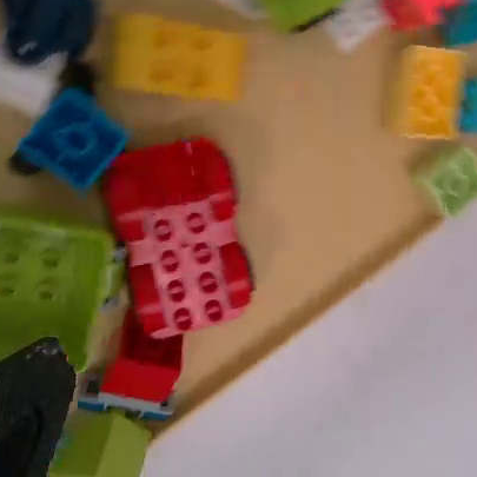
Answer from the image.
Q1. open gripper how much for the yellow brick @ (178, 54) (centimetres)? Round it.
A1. 3 centimetres

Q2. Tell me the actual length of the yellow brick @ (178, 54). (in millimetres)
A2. 60 millimetres

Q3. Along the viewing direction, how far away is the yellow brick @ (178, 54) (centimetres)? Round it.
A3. 21 centimetres

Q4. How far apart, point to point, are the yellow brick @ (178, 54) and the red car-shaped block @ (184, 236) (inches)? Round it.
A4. 3 inches

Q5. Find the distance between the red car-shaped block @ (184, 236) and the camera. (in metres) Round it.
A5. 0.22 metres

